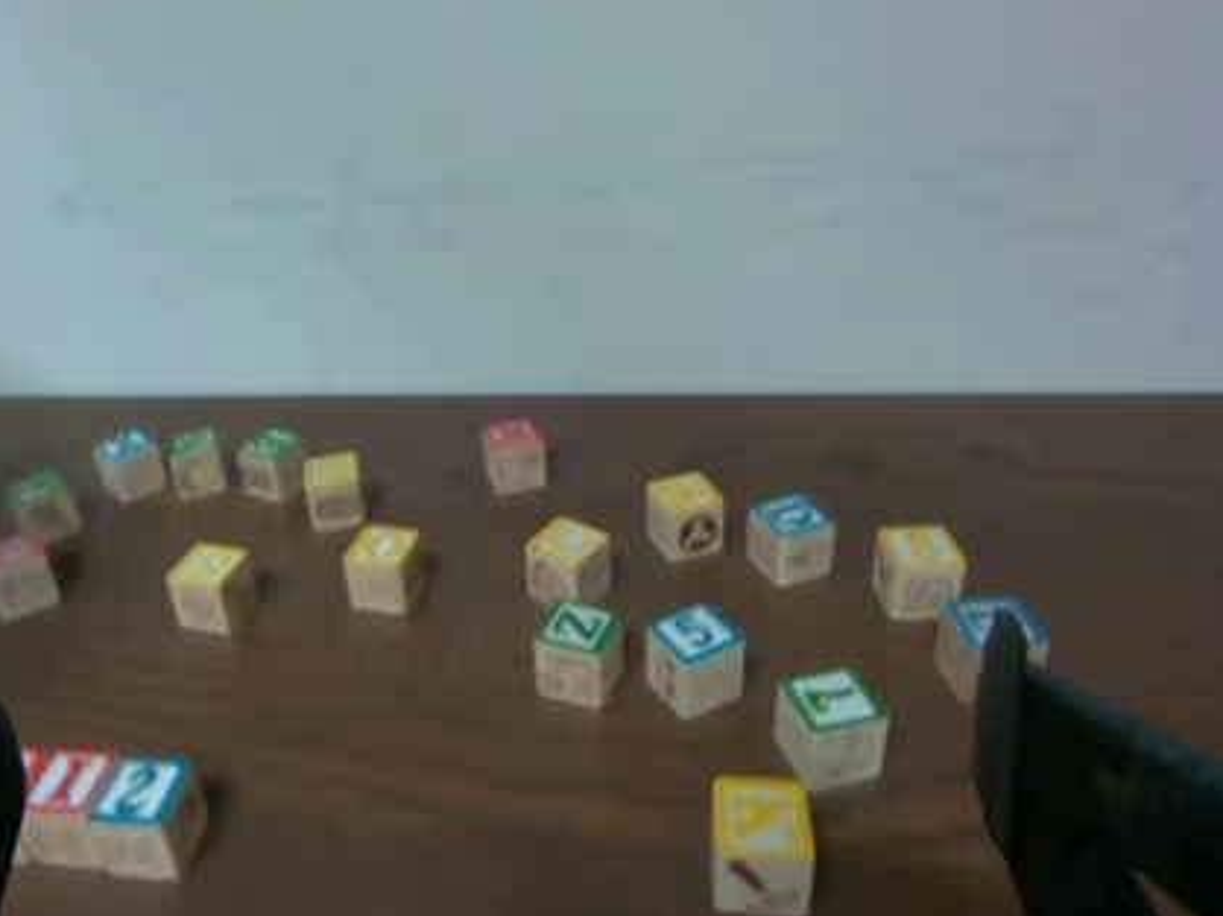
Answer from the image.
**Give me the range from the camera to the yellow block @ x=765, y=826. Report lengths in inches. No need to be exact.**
12 in

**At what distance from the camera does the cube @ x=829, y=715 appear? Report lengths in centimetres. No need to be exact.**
35 cm

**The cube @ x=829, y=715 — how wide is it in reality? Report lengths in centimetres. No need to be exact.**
4 cm

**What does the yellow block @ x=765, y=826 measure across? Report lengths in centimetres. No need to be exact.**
3 cm

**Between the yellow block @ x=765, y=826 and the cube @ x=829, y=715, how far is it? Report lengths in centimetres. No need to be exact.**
6 cm

